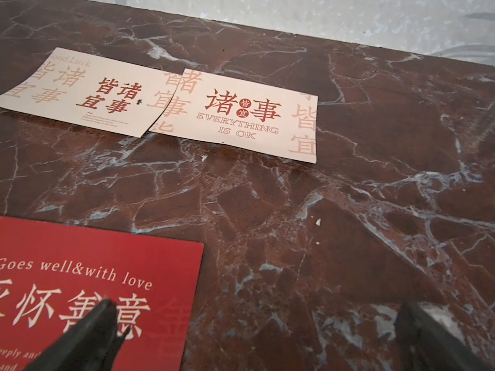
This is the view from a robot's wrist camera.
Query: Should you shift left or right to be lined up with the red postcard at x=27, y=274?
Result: left
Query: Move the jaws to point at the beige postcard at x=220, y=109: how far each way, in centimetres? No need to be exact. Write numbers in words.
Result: four centimetres left, zero centimetres up
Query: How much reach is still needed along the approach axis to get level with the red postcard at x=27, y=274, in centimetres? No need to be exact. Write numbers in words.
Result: five centimetres
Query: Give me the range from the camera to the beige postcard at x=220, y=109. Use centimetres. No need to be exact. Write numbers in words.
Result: twenty-seven centimetres
